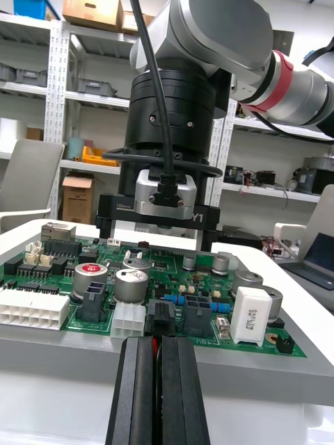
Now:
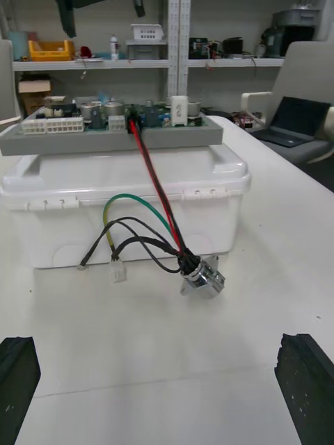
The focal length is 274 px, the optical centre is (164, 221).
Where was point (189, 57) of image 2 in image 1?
[224, 180]
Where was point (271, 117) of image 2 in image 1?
[305, 251]
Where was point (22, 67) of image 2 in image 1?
[72, 165]
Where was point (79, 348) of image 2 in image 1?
out of view
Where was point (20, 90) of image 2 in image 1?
[64, 183]
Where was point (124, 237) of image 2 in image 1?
out of view
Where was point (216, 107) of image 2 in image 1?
[245, 228]
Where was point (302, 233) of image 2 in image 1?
out of view
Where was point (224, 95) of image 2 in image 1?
[253, 218]
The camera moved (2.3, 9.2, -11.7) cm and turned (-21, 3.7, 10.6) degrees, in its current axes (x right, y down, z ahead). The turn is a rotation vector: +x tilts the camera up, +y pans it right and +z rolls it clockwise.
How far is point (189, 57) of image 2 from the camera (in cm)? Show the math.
Same point in image 1: (224, 180)
Lens distortion: small
Without the rotation = (224, 180) rotated by (21, -3.7, -10.6) degrees = (193, 57)
Disparity in x = 193 − 189 = 4 px, too small to triangulate
Estimated depth ≈ 242.4 cm
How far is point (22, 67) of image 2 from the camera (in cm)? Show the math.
Same point in image 1: (72, 165)
Lens distortion: small
Without the rotation = (72, 165) rotated by (21, -3.7, -10.6) degrees = (15, 68)
Disparity in x = 15 − 22 = -7 px, too small to triangulate
Estimated depth ≈ 221.4 cm
